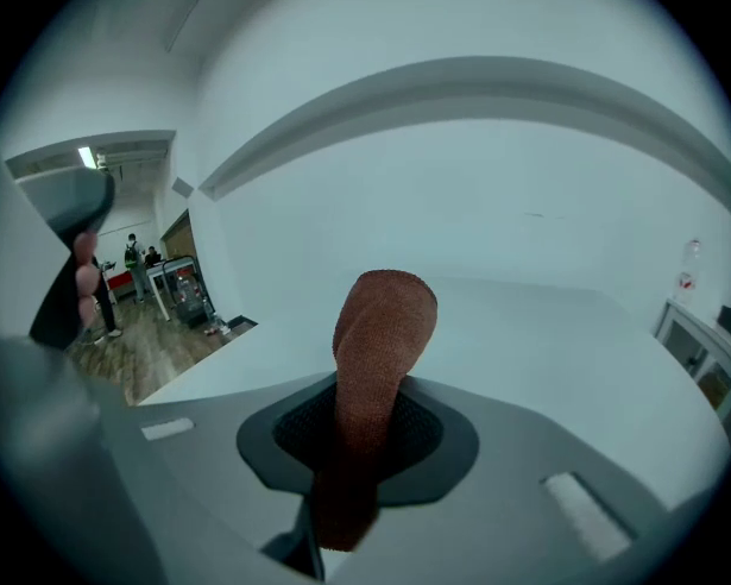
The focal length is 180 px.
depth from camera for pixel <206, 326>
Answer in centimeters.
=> 185.1 centimeters
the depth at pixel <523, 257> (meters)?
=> 0.499 meters
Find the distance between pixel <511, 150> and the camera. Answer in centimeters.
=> 38.4 centimeters
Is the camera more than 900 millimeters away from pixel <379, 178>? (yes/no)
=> no
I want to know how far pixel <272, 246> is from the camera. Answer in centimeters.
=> 106.0 centimeters
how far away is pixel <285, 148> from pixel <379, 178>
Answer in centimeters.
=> 58.4 centimeters
